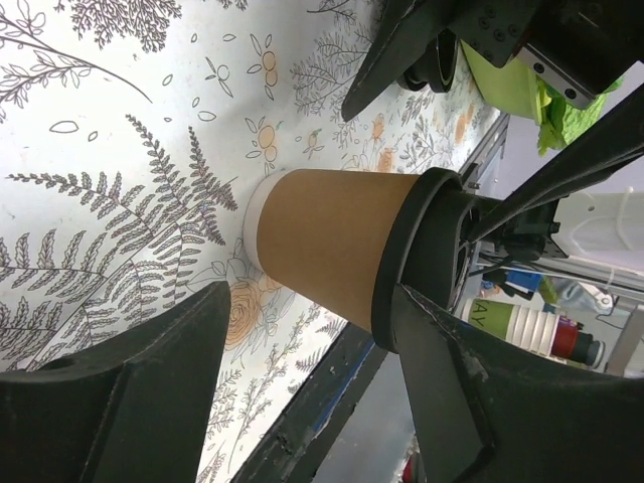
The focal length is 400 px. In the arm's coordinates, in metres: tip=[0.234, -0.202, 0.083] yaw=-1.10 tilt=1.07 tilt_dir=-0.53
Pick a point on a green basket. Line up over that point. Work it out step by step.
Green basket: pixel (508, 88)
Spot straight below the gripper: (190, 253)
Error right in the image ≈ 0.429 m
Error up in the image ≈ 0.073 m
Image right, in the arm's axes = (cos(yaw), sin(yaw)) = (cos(-1.10), sin(-1.10)) = (0.454, -0.891)
Image up, in the arm's axes = (-sin(yaw), cos(yaw)) = (0.891, 0.454)
Move = error right * image right + error up * image up = 0.429 * (0.454, -0.891) + 0.073 * (0.891, 0.454) = (0.260, -0.349) m
Goal = tip + move = (0.234, -0.202) + (0.260, -0.349) = (0.494, -0.551) m
Distance to move = sqrt(0.260^2 + (-0.349)^2) = 0.435 m
Lined up already (within 0.02 m)? 0.435 >= 0.02, so no
